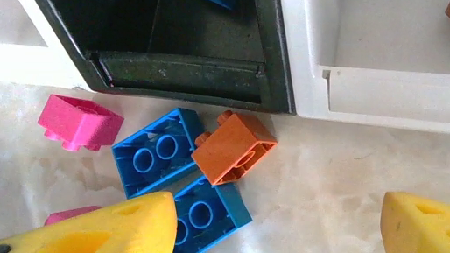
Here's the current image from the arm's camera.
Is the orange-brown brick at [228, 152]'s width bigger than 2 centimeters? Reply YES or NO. YES
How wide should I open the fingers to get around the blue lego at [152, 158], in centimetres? 3.4 centimeters
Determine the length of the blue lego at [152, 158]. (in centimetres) 5.2 centimeters
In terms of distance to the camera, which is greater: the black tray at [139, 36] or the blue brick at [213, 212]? the black tray
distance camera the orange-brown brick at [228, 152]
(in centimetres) 16.3 centimeters
